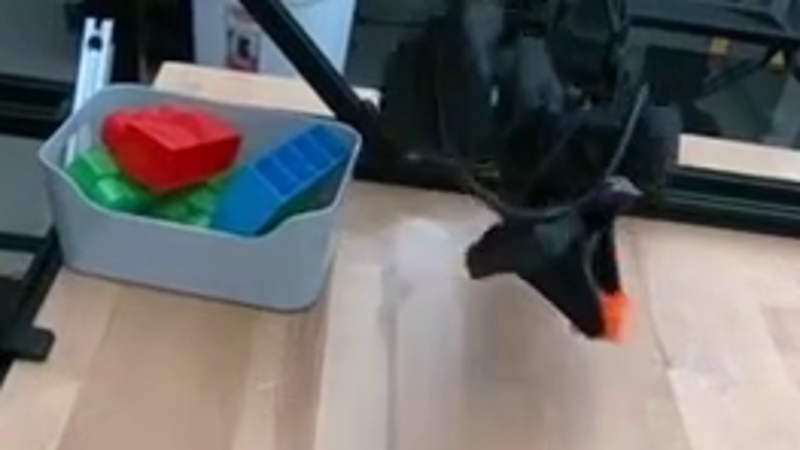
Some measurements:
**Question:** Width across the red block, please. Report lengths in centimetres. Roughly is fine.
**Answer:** 9 centimeters

